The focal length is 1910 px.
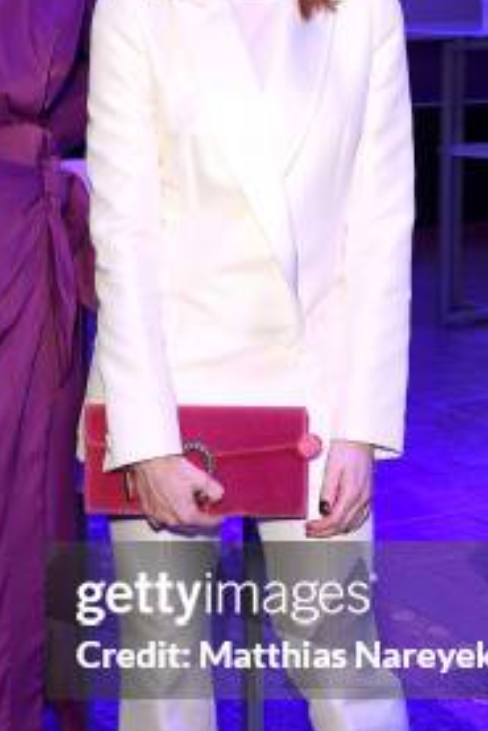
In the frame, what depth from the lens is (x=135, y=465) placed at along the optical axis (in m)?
2.04

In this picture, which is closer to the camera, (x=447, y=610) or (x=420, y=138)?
(x=447, y=610)

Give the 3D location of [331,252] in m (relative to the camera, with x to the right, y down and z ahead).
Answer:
(0.10, -0.12, 2.10)

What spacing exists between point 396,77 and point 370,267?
214 mm

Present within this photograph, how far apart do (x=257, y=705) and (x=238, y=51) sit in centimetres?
118

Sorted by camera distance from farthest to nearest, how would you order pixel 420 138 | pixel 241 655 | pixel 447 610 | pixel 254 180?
pixel 420 138 → pixel 447 610 → pixel 241 655 → pixel 254 180

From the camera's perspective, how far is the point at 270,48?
2041 millimetres

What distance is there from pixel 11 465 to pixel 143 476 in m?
0.17

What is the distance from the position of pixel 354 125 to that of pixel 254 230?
17 cm

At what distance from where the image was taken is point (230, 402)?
206 cm

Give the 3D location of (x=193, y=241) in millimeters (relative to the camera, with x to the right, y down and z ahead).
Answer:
(-54, -133, 2043)

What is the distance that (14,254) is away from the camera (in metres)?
2.08

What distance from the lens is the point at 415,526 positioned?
4185 millimetres

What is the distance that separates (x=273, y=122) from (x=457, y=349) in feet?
13.0

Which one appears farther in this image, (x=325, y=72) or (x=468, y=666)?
(x=468, y=666)

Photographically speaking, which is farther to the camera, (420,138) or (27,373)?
(420,138)

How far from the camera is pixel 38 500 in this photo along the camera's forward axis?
84.6 inches

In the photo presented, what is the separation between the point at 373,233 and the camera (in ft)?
6.89

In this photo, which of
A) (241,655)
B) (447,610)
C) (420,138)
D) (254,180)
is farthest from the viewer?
(420,138)

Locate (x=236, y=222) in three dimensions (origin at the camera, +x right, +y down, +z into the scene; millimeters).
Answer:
(-9, -152, 2035)

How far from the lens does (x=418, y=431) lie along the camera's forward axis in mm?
4961

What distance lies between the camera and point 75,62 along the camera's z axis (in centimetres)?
221

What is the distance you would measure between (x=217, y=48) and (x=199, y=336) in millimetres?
307
